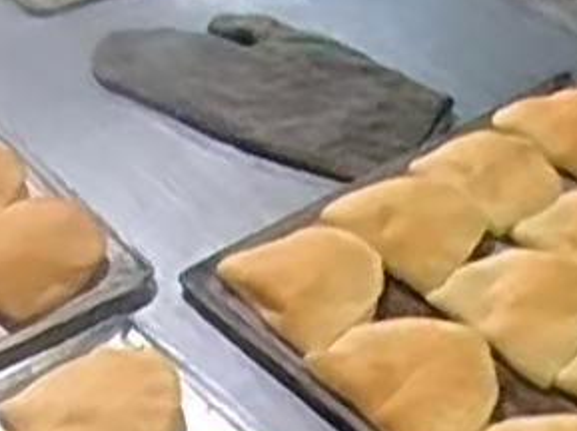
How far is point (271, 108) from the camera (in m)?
1.043
